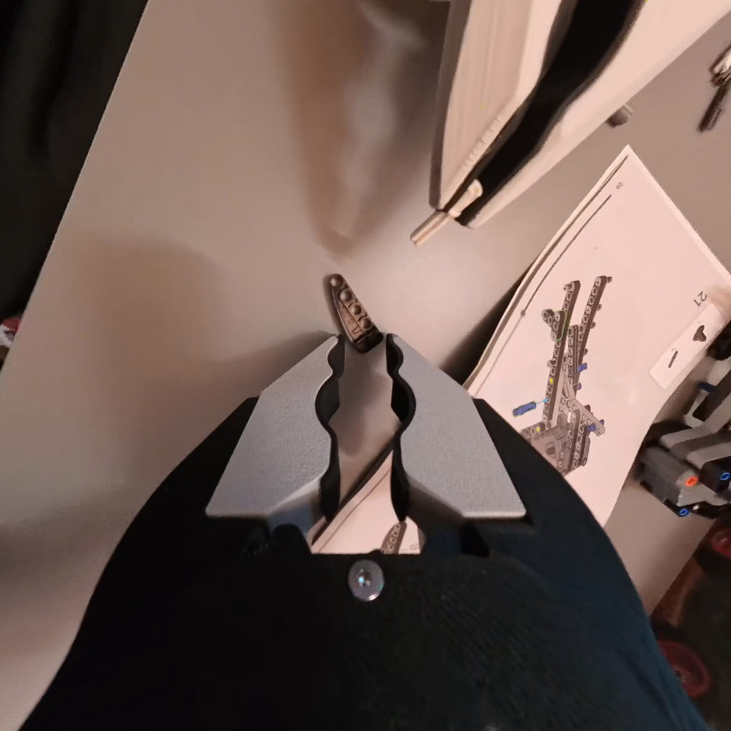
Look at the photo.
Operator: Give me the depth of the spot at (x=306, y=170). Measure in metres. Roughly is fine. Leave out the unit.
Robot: 0.14
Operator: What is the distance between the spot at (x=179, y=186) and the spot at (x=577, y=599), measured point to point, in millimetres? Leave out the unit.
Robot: 182
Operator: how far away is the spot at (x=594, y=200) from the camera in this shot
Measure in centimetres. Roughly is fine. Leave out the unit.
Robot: 16
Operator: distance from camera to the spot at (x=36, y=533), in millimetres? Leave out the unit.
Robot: 157
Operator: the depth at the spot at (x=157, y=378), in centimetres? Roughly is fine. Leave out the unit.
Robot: 15
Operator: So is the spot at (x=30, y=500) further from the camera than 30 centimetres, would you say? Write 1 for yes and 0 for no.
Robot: 0
